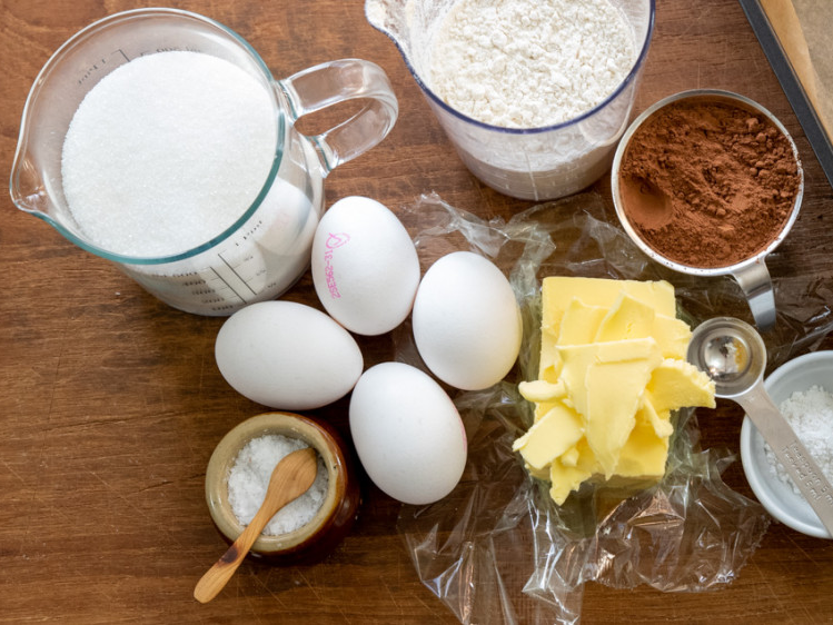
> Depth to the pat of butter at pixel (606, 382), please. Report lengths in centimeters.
43.5cm
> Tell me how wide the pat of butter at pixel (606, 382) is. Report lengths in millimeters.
67mm
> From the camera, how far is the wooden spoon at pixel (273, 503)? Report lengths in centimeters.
44.0cm
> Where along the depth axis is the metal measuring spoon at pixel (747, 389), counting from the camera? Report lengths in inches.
18.0in
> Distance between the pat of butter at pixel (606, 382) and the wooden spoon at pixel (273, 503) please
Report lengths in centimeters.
13.2cm
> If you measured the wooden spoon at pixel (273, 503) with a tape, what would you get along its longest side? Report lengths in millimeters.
71mm
